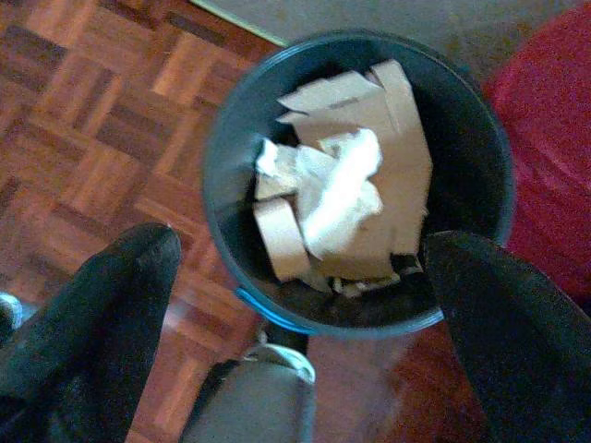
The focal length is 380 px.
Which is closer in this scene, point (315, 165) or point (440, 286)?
point (440, 286)

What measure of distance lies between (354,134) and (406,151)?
0.063 m

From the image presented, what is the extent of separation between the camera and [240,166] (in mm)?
427

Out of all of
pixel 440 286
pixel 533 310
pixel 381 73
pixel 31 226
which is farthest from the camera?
pixel 31 226

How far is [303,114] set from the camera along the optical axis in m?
0.450

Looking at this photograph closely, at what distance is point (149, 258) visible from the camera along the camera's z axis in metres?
0.081

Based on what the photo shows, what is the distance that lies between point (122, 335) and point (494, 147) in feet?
1.191

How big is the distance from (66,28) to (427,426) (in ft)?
3.110

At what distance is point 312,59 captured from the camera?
1.271ft

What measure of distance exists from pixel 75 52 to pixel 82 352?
803mm

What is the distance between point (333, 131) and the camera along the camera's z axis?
44.4cm

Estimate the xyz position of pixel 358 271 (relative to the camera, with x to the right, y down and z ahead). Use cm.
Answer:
(7.3, 6.2, 42.5)

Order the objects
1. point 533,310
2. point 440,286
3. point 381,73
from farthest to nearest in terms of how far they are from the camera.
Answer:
point 381,73 → point 440,286 → point 533,310

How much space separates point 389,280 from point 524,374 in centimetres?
35.9

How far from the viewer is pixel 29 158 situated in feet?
2.173

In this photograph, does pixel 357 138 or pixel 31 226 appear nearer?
pixel 357 138

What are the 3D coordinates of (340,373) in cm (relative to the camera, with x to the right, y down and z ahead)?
(7.3, 25.4, 60.3)

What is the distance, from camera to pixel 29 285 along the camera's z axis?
24.91 inches

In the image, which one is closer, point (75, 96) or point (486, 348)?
point (486, 348)

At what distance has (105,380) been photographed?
63 millimetres

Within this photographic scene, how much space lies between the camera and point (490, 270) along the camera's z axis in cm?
7.4

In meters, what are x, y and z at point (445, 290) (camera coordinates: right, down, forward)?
(0.038, 0.018, 0.093)

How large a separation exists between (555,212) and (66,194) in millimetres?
723
